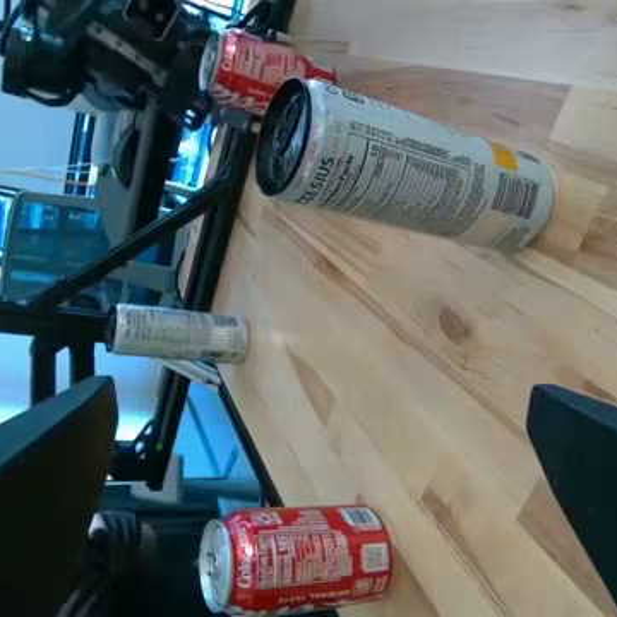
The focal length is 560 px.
(1) The pale can @ column 359, row 160 is on the left or the right of the end effector?
Solution: right
(2) Up or down from the gripper's aim in the wrist cam: how far to the pale can @ column 359, row 160? (Unit: centimetres)
Solution: 3.1 up
(3) Estimate the distance from the fingertips to the red can @ column 293, row 559. (Unit: centimetres)
Solution: 27.6
(4) How far must you still advance to be level with the pale can @ column 359, row 160? (Unit: centimetres)
Solution: 16.1
